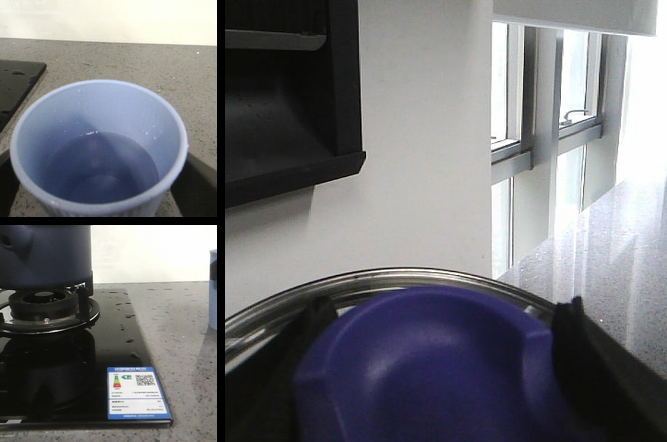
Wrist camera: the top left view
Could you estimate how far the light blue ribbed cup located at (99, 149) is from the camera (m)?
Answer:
0.160 m
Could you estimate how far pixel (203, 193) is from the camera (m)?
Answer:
0.084 m
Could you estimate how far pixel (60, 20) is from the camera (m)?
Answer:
0.416 m
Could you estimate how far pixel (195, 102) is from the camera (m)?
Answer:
0.290 m
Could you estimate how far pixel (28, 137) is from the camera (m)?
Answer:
0.116 m
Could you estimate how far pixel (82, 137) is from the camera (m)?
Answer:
0.156 m
